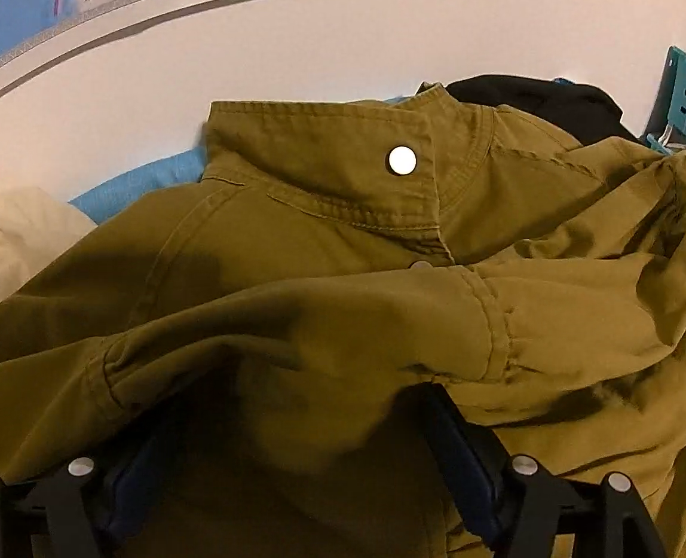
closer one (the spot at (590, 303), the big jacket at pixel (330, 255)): the spot at (590, 303)
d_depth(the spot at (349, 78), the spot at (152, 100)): 2.2 inches
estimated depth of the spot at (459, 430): 3.5 inches
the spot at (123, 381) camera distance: 3.0 inches
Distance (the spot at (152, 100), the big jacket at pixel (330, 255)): 6.0 inches
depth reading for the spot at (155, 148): 8.3 inches
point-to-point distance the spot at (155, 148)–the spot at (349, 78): 5.8 inches
